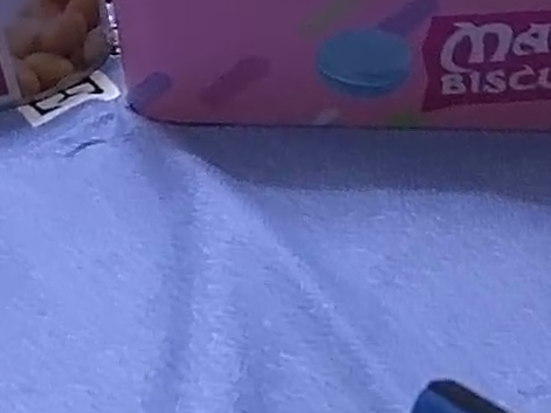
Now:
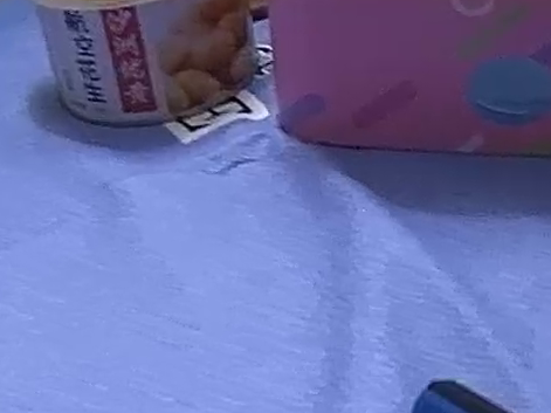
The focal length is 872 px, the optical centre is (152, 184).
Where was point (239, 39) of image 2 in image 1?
[90, 19]
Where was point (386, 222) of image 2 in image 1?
[230, 200]
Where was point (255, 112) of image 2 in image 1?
[106, 93]
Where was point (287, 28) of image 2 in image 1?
[130, 8]
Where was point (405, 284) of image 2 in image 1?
[250, 262]
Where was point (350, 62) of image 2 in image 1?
[195, 40]
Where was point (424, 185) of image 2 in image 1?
[274, 161]
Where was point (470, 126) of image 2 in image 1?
[321, 100]
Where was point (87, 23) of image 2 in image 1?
out of view
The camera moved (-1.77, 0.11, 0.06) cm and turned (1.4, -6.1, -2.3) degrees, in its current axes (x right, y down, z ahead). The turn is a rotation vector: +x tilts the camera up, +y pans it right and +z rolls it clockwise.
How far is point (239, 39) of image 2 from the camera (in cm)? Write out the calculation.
Match in image 1: (90, 19)
Lens distortion: small
Without the rotation = (90, 19) rotated by (-1.4, 6.1, 2.3) degrees = (189, 41)
Shift in x = 189 − 239 = -50 px
Pixels from centre = 189 − 152 = 37 px
Depth = (focal length × move right − pixels from centre × move ahead) / shift = (872 × (-1.77) − 37 × 0.06) / (-50) = (-1543.44 − 2.22) / (-50) = -1545.66 / (-50) = 30.9 cm
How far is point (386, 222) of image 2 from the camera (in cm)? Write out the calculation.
Match in image 1: (230, 200)
Lens distortion: too large to triangulate
Estimated depth ≈ 23.7 cm
